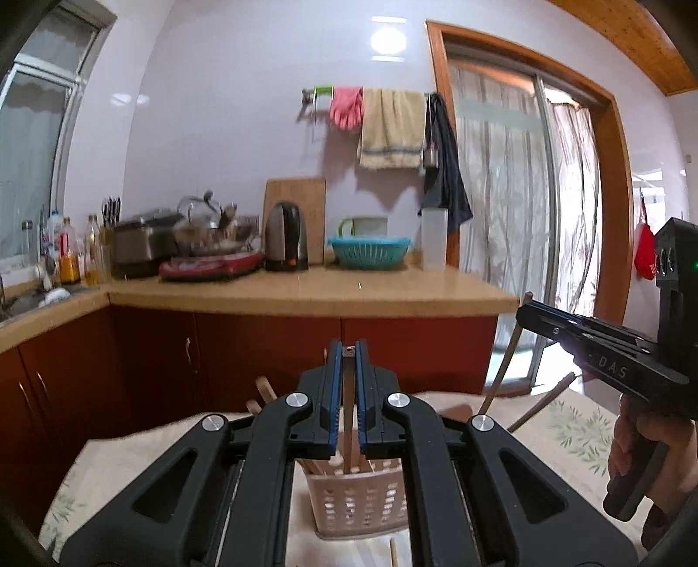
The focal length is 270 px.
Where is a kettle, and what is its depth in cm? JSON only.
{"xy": [284, 231], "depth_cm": 81.1}
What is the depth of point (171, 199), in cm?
106.7
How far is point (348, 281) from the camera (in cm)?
72.4
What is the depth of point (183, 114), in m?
0.99
